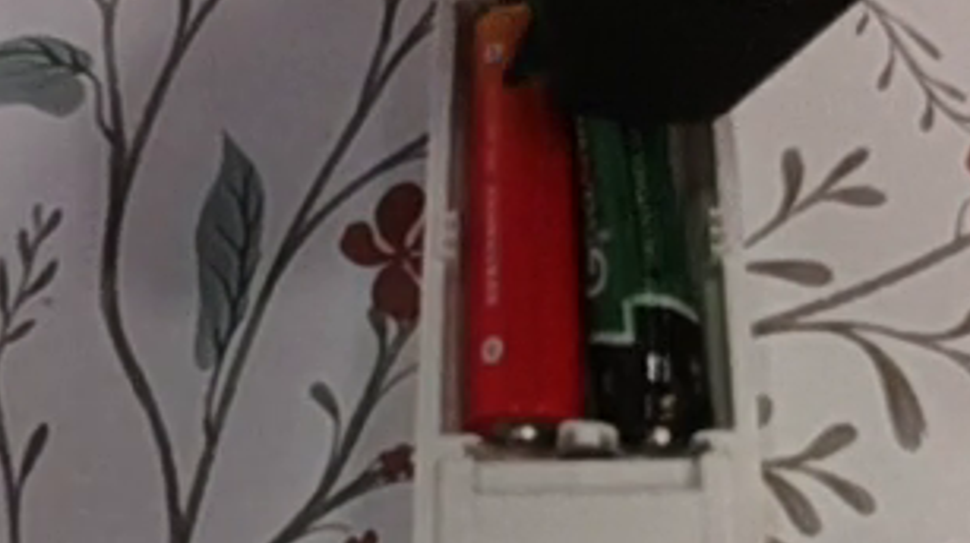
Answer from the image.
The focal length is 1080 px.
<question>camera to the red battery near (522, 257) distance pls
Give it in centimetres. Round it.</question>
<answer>About 9 centimetres.</answer>
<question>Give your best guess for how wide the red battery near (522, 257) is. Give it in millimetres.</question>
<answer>About 10 millimetres.</answer>
